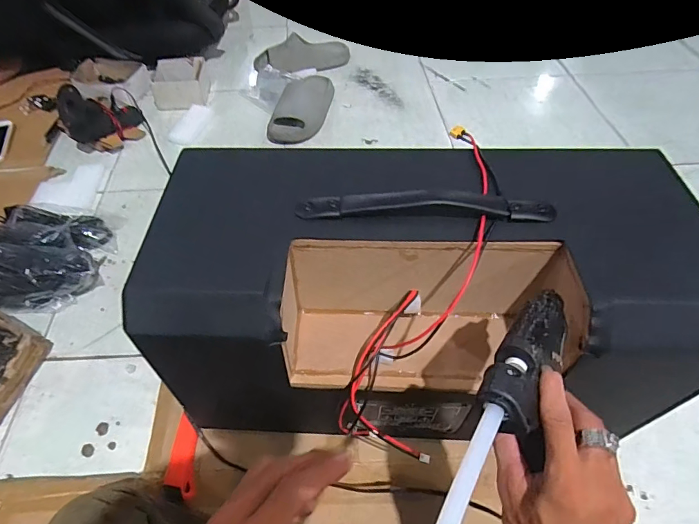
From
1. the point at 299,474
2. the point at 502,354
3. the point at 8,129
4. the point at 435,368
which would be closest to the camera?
the point at 299,474

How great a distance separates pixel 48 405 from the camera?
633 mm

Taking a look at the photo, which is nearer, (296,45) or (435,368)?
(435,368)

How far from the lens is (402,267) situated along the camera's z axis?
0.46 meters

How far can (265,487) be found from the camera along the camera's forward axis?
0.27 metres

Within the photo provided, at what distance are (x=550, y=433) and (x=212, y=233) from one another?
1.191 ft

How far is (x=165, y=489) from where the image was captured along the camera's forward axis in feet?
1.78

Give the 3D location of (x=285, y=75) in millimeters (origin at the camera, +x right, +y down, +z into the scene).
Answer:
(-186, -534, 1201)

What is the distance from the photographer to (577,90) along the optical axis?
1243 mm

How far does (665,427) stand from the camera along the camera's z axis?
2.129 ft

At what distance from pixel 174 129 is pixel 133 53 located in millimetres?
347

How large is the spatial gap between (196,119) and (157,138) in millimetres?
115

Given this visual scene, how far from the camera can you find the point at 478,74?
51.18 inches

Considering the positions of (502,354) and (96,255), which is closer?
(502,354)

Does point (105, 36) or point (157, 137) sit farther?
point (105, 36)

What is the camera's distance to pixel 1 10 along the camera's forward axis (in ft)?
4.07

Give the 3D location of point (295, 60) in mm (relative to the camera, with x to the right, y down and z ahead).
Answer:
(-163, -598, 1250)

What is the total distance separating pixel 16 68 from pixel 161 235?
139.0 centimetres

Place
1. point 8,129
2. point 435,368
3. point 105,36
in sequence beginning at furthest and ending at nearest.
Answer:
point 105,36, point 8,129, point 435,368

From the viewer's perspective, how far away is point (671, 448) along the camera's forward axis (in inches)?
24.76

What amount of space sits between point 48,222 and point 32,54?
3.068ft

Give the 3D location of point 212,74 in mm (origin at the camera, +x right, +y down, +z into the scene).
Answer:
(-426, -582, 1285)

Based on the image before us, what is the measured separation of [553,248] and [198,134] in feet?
3.04
